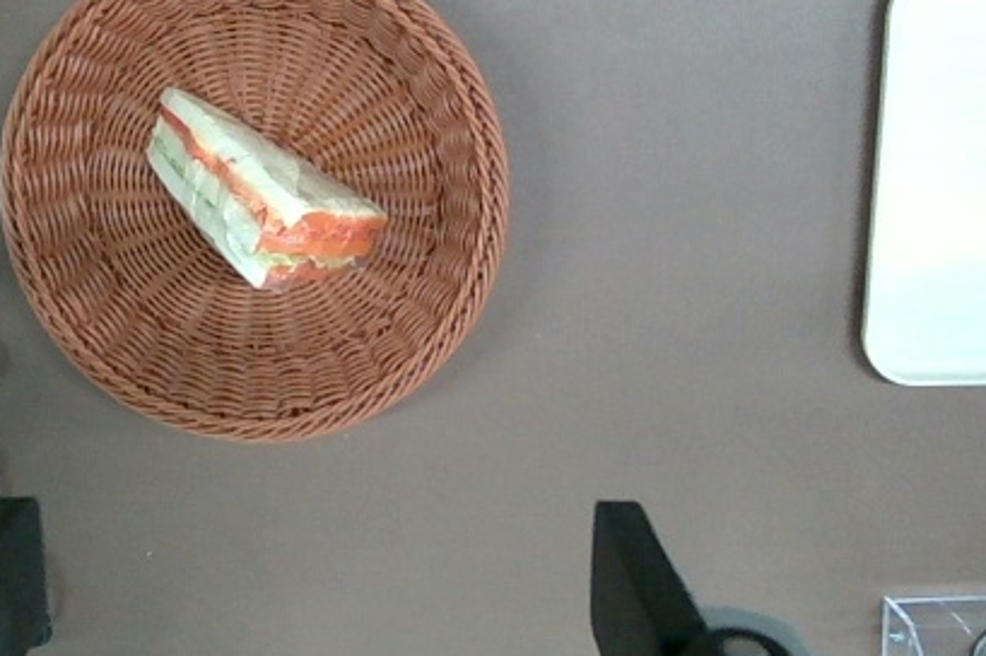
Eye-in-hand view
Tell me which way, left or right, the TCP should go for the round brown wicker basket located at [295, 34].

left

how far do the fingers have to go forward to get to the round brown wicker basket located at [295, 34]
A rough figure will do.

42 centimeters

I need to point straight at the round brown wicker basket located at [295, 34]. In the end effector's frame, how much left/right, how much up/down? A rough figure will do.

4 centimeters to the left and 9 centimeters up

